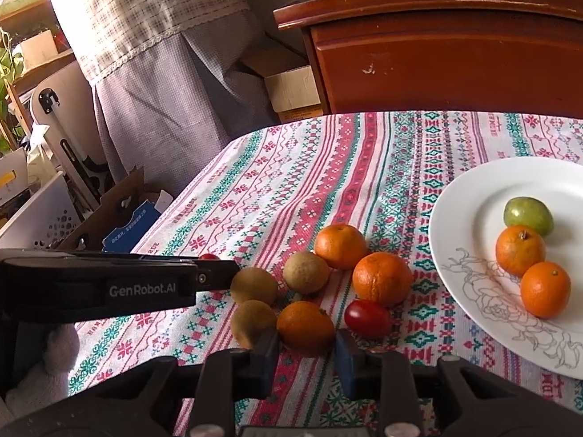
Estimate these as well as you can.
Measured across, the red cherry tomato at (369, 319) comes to 2.6cm.
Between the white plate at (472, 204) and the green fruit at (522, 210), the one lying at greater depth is the white plate.
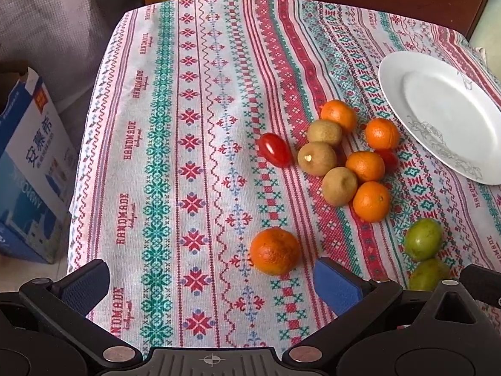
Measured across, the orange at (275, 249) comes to 3.1cm.
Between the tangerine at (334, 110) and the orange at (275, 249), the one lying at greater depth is the tangerine.
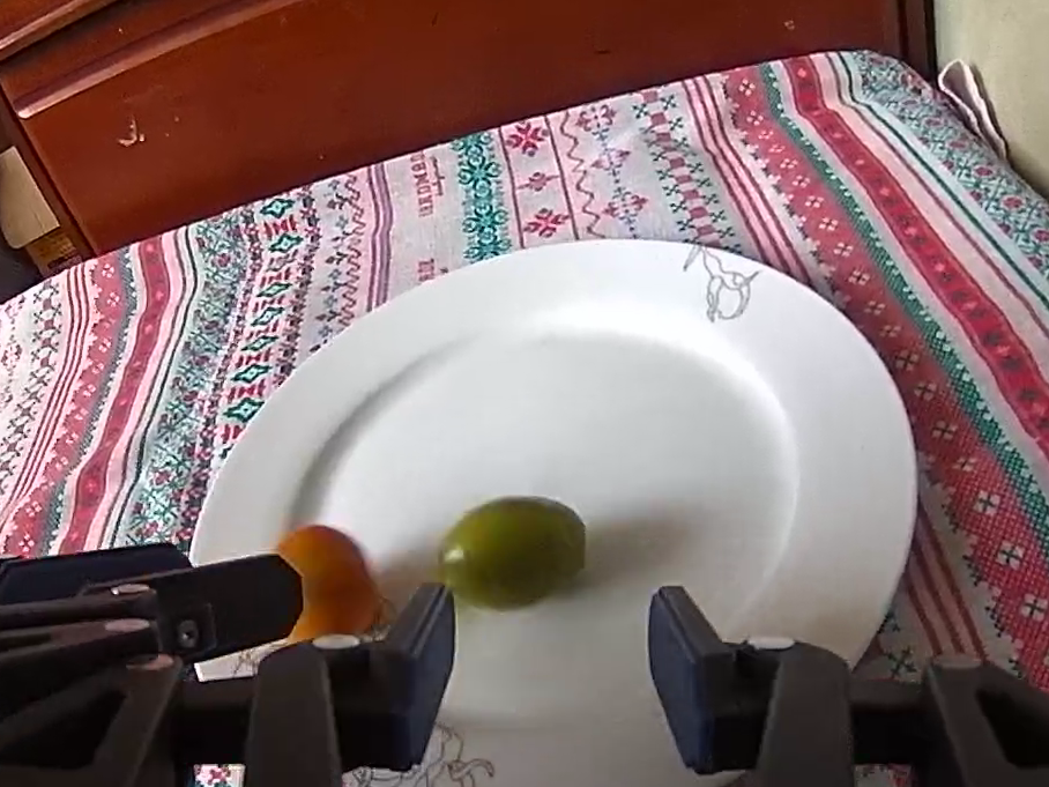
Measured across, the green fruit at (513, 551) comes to 3.5cm.
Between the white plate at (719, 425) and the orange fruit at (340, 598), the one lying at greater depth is the white plate.
